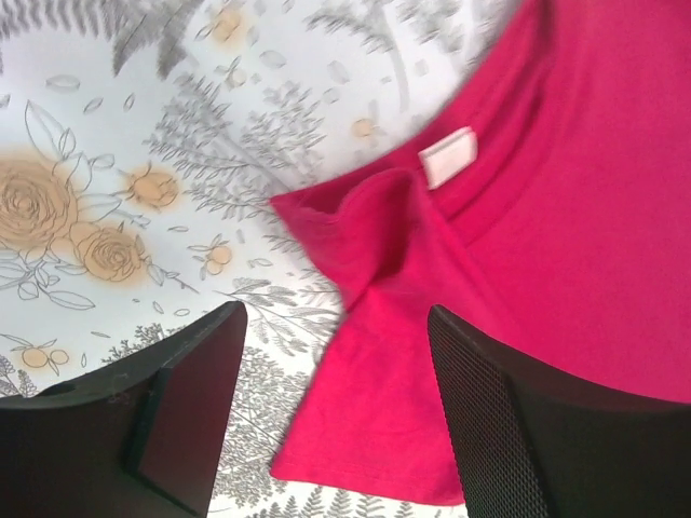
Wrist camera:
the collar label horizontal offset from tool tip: 2 inches right
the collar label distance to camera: 8 inches
